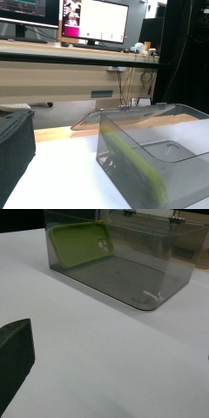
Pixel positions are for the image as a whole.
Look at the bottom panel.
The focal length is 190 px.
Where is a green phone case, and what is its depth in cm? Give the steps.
Position in the image: (81, 242)
Opposite edges: (75, 223), (86, 262)
Size in the image = √((86 - 75)² + (262 - 223)²) = 41 px
Real size ≈ 5.6 cm
Distance = focal length × real size / size in the image = 190 × 5.6 / 41 = 26.0 cm
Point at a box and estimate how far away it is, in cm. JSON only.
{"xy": [125, 257], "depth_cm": 23.3}
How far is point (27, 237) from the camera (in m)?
0.536
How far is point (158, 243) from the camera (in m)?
0.207
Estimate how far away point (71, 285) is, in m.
0.307
